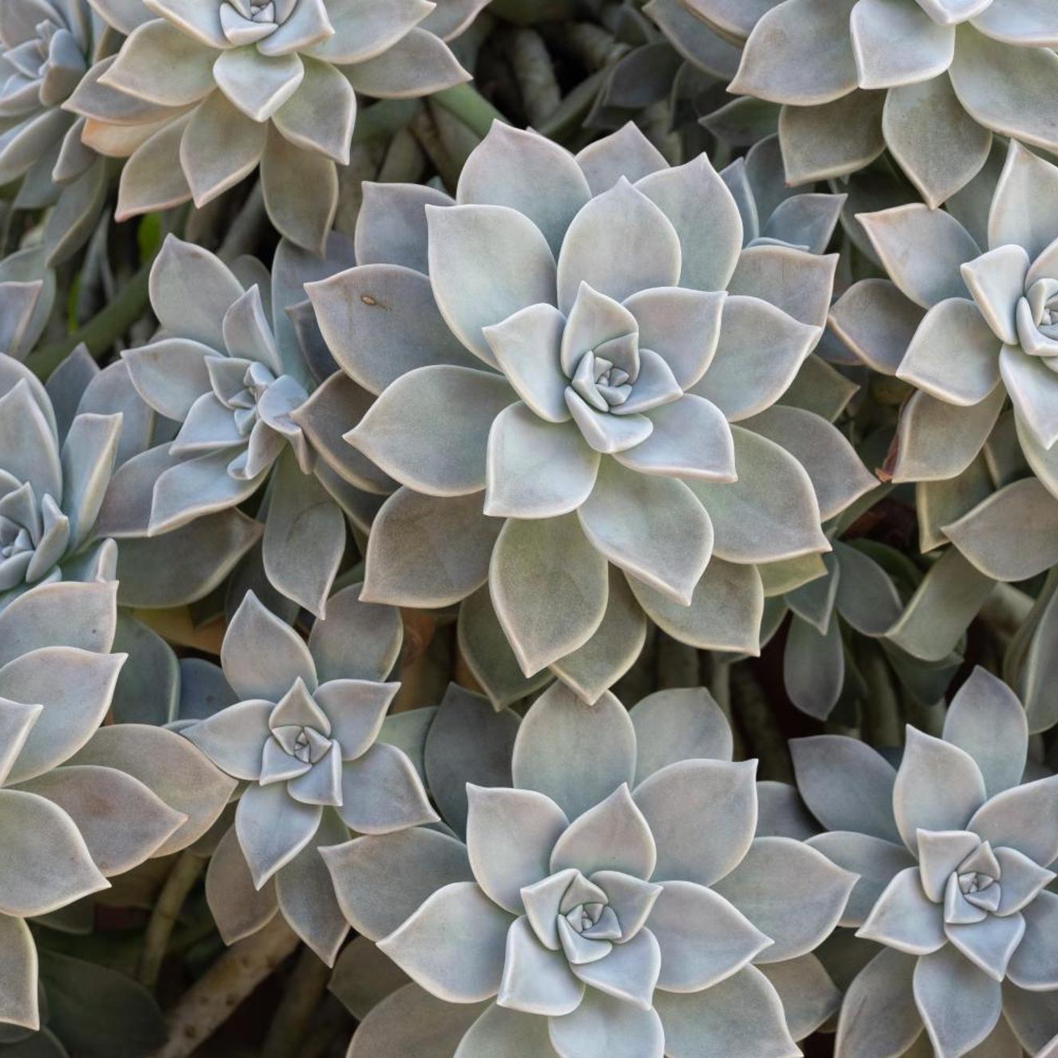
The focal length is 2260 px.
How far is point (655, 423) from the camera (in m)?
0.455
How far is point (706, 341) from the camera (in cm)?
45.0
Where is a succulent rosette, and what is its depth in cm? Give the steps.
Location: (584, 402)
Opposite edges: (465, 169), (713, 645)
Size in pixels = sqrt((713 - 465)**2 + (645 - 169)**2) = 537 px
Physical size ~ 10.8 cm
Depth = focal length * physical size / size in pixels = 2260 * 10.8 / 537 = 45.5 cm
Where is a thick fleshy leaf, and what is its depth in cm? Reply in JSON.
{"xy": [19, 855], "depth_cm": 44.0}
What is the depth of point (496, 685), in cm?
47.9
